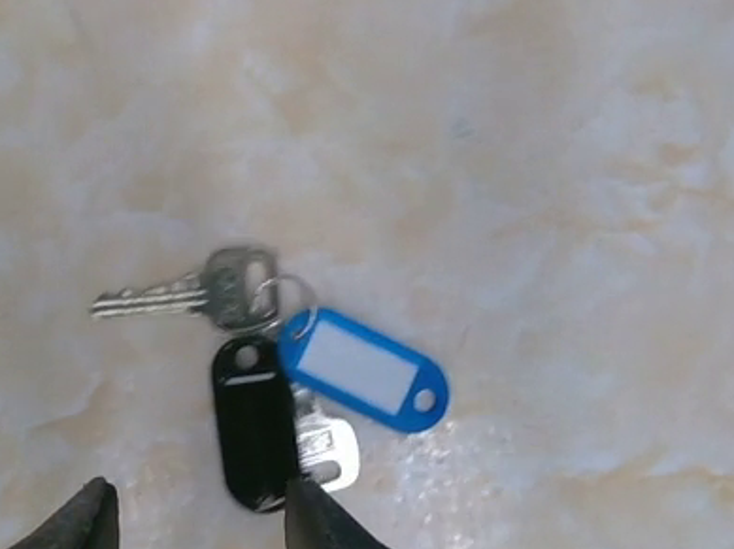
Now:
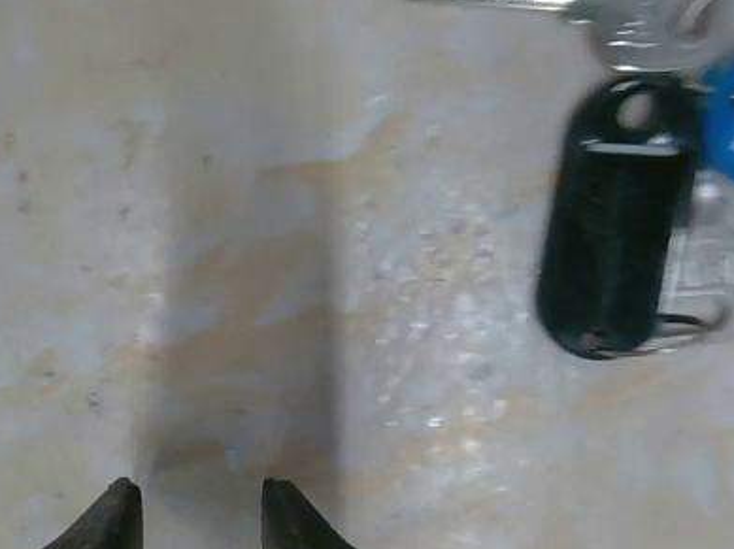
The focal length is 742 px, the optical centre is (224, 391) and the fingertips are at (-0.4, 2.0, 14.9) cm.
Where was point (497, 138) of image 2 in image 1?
[169, 387]
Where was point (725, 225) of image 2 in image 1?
[317, 413]
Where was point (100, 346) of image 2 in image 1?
out of view
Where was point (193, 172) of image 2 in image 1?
out of view
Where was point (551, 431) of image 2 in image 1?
out of view
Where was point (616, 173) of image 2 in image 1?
[244, 393]
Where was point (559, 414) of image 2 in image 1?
out of view
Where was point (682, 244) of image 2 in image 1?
[297, 428]
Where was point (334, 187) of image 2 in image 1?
[77, 431]
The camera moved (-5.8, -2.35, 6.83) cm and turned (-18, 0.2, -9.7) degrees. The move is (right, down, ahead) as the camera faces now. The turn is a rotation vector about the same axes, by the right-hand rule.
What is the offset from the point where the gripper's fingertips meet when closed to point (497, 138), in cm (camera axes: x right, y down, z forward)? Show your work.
In image 1: (169, 387)
Lens distortion: small
Without the rotation = (169, 387) rotated by (18, -0.2, 9.7) degrees = (185, 136)
Parallax in x = 185 - 497 = -312 px
Pixels from centre = 185 - 224 = -39 px
Depth = (focal length × move right - pixels from centre × move ahead) / parallax = (742 × (-5.8) - (-39) × 6.83) / (-312) = (-4303.6 - (-266.37)) / (-312) = -4037.23 / (-312) = 12.9 cm
Right of the camera = (x - centre x) × depth / focal length = (497 - 224) × 12.9 / 742 = 4.7 cm
Down from the camera = (y - centre y) × depth / focal length = (138 - 391) × 12.9 / 742 = -4.4 cm
Offset = (right, down, depth) - fingertips = (4.7, -4.4, 12.9) - (-0.4, 2.0, 14.9) = (5.1, -6.4, -2.0) cm
Between the fingers? no
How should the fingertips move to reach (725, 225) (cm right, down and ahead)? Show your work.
In image 1: (317, 413)
Lens distortion: small
Without the rotation = (317, 413) rotated by (18, -0.2, 9.7) degrees = (333, 191)
Parallax in x = 333 - 725 = -392 px
Pixels from centre = 333 - 224 = 109 px
Depth = (focal length × move right - pixels from centre × move ahead) / parallax = (742 × (-5.8) - 109 × 6.83) / (-392) = (-4303.6 - 744.47) / (-392) = -5048.07 / (-392) = 12.9 cm
Right of the camera = (x - centre x) × depth / focal length = (725 - 224) × 12.9 / 742 = 8.7 cm
Down from the camera = (y - centre y) × depth / focal length = (225 - 391) × 12.9 / 742 = -2.9 cm
Offset = (right, down, depth) - fingertips = (8.7, -2.9, 12.9) - (-0.4, 2.0, 14.9) = (9.1, -4.9, -2.0) cm
Between the fingers? no
